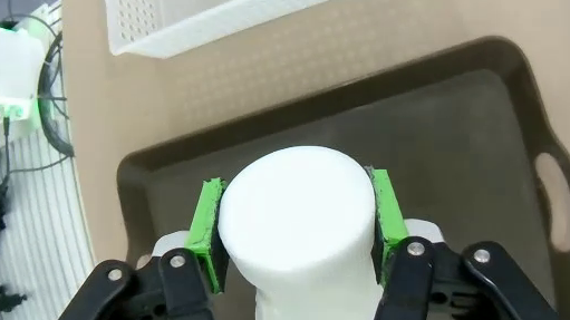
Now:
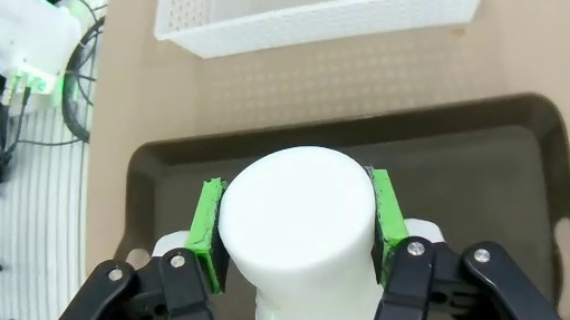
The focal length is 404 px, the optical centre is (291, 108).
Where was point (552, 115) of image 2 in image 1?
[515, 55]
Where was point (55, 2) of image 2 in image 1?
[12, 27]
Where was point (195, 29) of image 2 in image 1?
[148, 37]
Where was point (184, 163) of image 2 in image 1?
[168, 164]
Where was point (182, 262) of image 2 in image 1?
on the gripper
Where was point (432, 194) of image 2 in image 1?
[408, 150]
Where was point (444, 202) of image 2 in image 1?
[422, 156]
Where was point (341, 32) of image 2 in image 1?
[292, 8]
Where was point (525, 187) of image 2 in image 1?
[499, 129]
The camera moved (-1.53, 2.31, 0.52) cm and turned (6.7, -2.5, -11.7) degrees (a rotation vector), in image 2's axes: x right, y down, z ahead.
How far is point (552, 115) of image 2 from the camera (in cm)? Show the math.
In image 1: (515, 55)
Lens distortion: too large to triangulate
Depth by eye ≈ 26.9 cm
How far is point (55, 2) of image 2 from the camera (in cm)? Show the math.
In image 1: (12, 27)
Lens distortion: too large to triangulate
Depth by eye ≈ 72.7 cm
